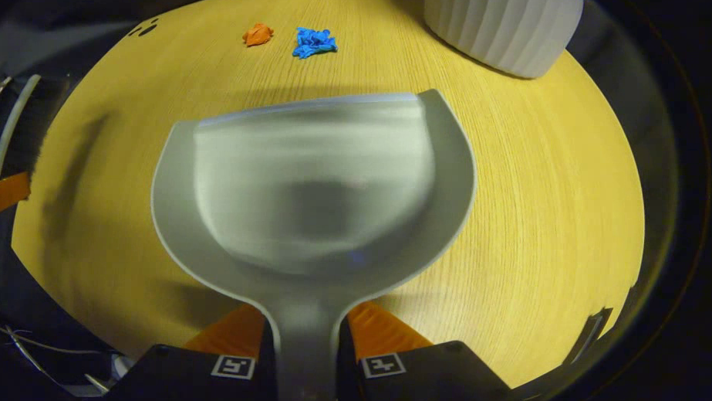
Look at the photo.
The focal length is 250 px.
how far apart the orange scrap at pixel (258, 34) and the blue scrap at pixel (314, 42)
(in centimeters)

My estimate is 7.4 cm.

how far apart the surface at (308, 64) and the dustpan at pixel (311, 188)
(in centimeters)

My estimate is 14.1 cm.

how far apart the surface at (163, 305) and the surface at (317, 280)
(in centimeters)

My estimate is 12.1 cm.

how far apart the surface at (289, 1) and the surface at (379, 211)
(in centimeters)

My estimate is 37.6 cm.

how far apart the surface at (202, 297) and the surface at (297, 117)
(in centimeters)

My estimate is 15.9 cm.

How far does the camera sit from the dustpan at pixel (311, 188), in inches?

6.1 in.

